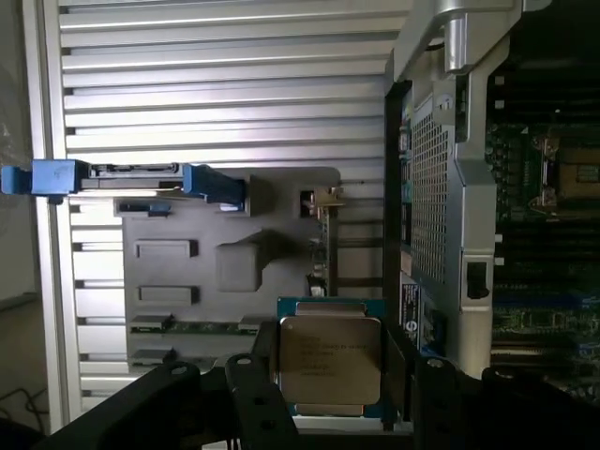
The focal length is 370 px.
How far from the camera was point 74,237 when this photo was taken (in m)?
0.384

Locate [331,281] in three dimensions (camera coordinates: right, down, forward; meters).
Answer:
(0.025, 0.041, 0.290)

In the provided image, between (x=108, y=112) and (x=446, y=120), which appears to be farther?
(x=108, y=112)

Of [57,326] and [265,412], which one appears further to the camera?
[57,326]

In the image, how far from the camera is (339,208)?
365mm

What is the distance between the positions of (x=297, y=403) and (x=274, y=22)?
0.344 metres

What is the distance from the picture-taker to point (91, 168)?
21.8cm

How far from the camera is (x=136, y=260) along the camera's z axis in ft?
1.221

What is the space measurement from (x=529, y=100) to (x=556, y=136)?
4.1cm

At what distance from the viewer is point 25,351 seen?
1293 millimetres

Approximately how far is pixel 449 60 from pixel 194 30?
26.9 centimetres

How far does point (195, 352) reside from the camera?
37.2 centimetres

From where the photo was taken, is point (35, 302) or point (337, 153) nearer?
point (337, 153)

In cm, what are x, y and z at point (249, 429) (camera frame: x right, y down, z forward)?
(-1.0, 3.9, 7.1)

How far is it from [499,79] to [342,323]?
289 millimetres

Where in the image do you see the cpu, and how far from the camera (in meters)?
[330,358], 0.135 meters

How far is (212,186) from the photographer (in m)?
0.232

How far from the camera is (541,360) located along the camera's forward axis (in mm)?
343
